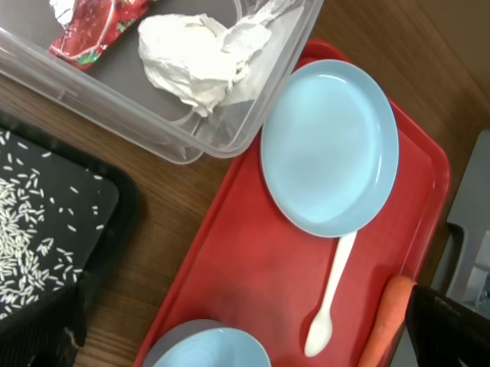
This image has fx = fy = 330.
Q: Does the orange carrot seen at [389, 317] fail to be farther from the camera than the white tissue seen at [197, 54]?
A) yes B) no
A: B
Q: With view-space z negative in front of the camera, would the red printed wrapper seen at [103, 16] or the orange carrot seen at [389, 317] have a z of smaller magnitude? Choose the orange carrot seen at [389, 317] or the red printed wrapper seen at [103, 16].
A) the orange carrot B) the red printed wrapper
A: B
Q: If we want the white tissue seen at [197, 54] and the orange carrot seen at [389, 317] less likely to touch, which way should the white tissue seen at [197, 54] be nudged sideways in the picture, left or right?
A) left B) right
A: A
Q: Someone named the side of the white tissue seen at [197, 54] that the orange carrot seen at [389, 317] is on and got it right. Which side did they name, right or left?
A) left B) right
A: B
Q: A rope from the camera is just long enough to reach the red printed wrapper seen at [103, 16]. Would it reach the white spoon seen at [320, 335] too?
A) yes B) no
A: B
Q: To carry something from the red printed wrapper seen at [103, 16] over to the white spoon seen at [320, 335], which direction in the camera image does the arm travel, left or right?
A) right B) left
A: A
